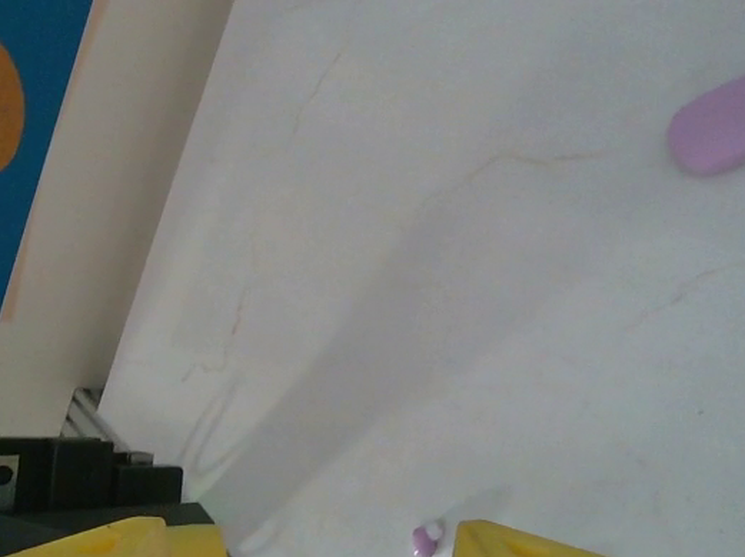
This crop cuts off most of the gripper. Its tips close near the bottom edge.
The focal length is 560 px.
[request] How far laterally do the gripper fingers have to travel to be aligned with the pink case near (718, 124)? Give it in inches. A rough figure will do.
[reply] Right by 9 inches.
